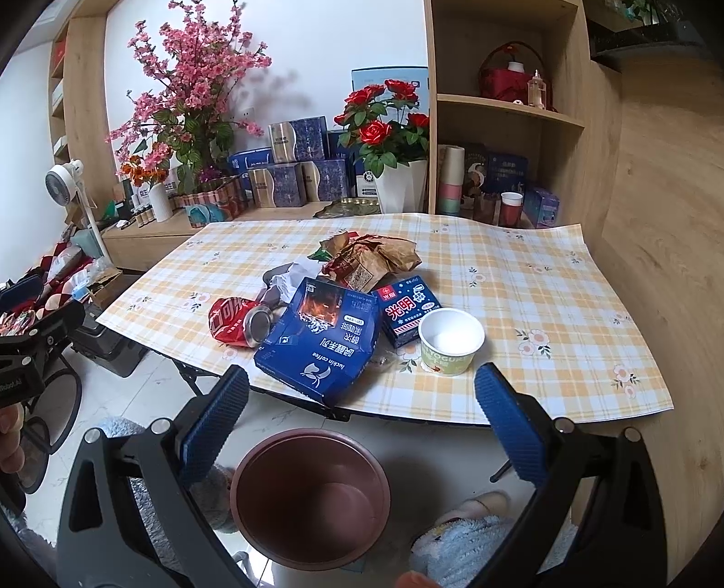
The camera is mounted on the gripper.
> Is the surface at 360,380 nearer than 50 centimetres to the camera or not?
yes
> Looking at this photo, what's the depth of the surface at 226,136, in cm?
101.1 centimetres
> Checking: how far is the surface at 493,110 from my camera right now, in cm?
75.2 centimetres
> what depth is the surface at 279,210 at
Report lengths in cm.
99.1 centimetres
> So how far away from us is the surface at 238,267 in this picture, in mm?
611 millimetres
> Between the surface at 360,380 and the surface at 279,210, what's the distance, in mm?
824 millimetres
